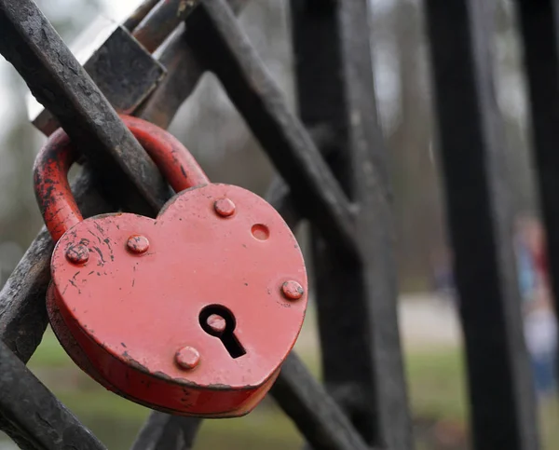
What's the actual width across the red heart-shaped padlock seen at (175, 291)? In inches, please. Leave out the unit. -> 2.7
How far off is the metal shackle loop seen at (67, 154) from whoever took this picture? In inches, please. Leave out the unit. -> 13.7
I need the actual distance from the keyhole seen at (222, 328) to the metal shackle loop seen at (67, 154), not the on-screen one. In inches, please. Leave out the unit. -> 3.4
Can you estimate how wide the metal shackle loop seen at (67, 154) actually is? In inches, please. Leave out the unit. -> 1.9
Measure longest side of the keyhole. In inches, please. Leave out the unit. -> 0.7
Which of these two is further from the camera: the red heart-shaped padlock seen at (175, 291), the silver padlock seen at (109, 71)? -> silver padlock
